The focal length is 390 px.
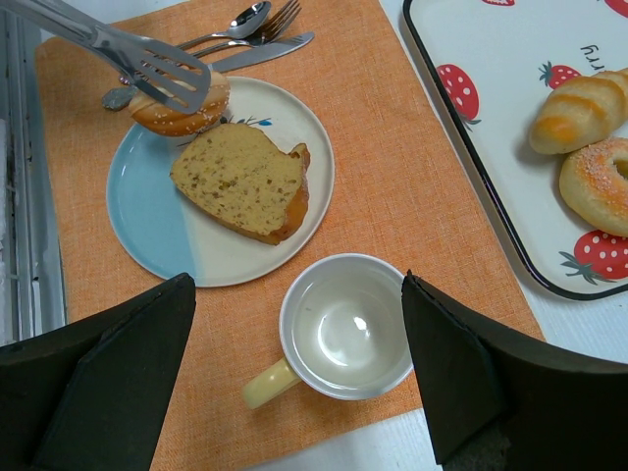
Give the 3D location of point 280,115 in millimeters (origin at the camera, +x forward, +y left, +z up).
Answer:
(369, 33, 121)

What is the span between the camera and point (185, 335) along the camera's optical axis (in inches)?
5.46

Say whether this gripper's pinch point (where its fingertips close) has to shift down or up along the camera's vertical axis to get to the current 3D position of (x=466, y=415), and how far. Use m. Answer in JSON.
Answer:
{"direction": "down", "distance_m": 0.025}

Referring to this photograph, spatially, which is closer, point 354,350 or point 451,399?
point 451,399

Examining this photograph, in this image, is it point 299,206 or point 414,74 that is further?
point 414,74

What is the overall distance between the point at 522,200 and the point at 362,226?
0.14m

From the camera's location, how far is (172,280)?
5.16 inches

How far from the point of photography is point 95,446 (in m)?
0.08

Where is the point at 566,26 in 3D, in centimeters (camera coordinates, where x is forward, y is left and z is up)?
(39.0, -25.9, 22.0)

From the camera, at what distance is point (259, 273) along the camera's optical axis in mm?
318

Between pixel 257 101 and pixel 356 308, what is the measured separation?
0.22m

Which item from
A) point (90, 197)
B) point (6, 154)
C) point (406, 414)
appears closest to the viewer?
point (406, 414)

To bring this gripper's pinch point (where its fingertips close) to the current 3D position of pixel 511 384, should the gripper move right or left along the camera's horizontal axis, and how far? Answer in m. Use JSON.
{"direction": "right", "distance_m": 0.043}

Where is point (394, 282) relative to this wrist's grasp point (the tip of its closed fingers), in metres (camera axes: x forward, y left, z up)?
(0.078, -0.054, -0.007)

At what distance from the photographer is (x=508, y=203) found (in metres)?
0.34

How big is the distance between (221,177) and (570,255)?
0.30 m

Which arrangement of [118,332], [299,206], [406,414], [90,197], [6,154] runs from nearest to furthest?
[118,332]
[406,414]
[299,206]
[90,197]
[6,154]

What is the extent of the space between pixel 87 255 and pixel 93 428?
30.3 cm

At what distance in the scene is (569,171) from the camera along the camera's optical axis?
32.0 cm

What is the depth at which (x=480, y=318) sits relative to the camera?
0.328 ft

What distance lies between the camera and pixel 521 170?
34.6 centimetres

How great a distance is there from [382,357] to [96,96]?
379mm

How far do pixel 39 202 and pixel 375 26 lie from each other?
38.0 centimetres

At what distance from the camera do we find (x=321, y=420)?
0.929 feet

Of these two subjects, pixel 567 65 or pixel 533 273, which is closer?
pixel 533 273

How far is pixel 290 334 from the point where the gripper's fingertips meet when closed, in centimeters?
8.0

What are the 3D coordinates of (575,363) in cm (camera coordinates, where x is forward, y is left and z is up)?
(6.8, -4.7, -2.2)
